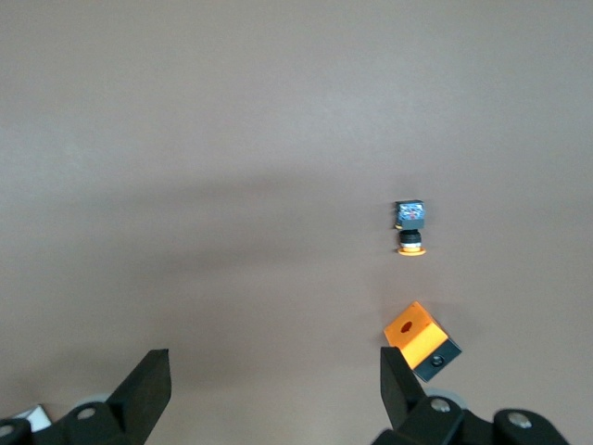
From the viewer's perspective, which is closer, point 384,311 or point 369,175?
point 369,175

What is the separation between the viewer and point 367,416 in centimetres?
61.3

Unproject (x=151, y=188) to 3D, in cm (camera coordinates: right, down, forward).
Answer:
(-21.9, -5.3, 53.2)

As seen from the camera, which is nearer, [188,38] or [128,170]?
[188,38]

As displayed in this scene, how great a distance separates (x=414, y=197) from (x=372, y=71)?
18.9cm

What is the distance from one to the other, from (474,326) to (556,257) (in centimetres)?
16.5

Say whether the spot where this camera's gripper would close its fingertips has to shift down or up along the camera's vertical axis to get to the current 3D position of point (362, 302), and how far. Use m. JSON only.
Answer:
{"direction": "down", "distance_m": 0.065}

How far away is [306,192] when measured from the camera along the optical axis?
1.751 ft

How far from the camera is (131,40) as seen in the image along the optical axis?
488 mm

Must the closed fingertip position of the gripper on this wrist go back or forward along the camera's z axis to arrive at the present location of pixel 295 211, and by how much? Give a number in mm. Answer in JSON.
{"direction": "forward", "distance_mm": 376}

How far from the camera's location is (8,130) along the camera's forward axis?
51.5cm

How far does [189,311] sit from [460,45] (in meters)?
0.56

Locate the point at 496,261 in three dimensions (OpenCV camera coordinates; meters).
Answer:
(0.307, 0.059, 0.554)

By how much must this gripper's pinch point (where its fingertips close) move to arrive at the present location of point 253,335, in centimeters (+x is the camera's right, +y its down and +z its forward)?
(-6.3, 12.1, 41.7)

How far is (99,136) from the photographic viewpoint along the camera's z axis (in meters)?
0.52

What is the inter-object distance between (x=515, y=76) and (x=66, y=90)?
2.078 ft

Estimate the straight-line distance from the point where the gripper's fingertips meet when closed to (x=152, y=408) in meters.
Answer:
0.05

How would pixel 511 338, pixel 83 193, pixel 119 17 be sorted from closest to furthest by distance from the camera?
pixel 119 17
pixel 83 193
pixel 511 338

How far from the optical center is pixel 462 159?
1.717 feet

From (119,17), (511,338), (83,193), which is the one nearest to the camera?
(119,17)

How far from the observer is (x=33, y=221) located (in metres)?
0.54

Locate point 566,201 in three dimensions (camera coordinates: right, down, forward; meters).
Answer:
(0.403, -0.034, 0.534)

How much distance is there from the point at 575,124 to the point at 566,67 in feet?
0.27

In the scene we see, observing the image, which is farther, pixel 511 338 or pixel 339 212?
pixel 511 338

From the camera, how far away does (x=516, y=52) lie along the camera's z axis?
49.1 cm

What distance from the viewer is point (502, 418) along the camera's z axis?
9.5cm

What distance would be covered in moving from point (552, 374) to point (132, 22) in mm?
844
